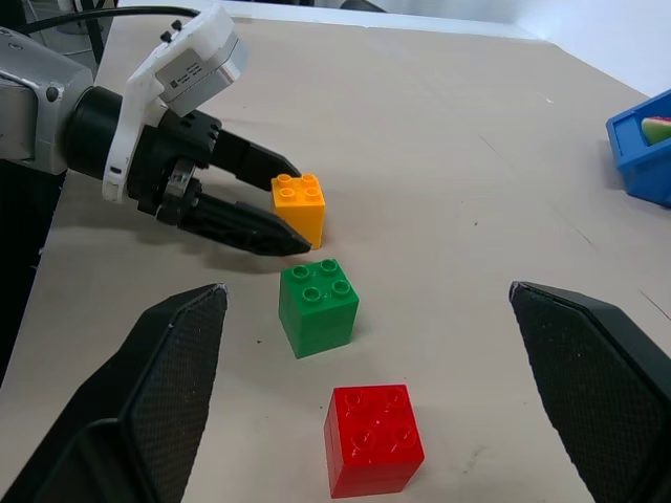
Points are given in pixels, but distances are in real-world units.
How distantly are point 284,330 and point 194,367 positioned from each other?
0.490ft

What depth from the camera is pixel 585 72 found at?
0.704 metres

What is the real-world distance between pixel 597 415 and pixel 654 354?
1.4cm

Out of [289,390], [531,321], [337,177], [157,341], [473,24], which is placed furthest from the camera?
[473,24]

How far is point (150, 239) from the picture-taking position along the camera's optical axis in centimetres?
26.2

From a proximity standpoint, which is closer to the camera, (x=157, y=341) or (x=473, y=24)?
(x=157, y=341)

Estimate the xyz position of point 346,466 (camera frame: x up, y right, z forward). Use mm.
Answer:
(-78, 5, 150)

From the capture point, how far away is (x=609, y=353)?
2.68 inches

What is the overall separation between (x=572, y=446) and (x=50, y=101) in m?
0.246

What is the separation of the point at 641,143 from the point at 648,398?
1.445ft

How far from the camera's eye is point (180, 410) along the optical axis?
7.2 cm

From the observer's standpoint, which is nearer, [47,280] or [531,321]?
[531,321]

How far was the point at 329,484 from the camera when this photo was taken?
17.3 cm

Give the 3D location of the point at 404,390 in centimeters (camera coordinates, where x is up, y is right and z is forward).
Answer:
(-5.8, 3.0, 17.1)

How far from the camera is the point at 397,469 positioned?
0.518ft

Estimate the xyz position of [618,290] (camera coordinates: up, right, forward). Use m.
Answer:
(-0.029, 0.204, 0.296)

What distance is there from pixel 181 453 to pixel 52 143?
0.666 feet

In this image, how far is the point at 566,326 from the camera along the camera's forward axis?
3.14 inches

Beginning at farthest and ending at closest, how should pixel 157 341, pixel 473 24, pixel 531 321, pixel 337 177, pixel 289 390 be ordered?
pixel 473 24, pixel 337 177, pixel 289 390, pixel 531 321, pixel 157 341

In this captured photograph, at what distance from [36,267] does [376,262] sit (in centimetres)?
20.5

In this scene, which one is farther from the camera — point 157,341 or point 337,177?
point 337,177

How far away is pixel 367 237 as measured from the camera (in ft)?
0.967

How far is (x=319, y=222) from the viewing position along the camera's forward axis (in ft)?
0.864
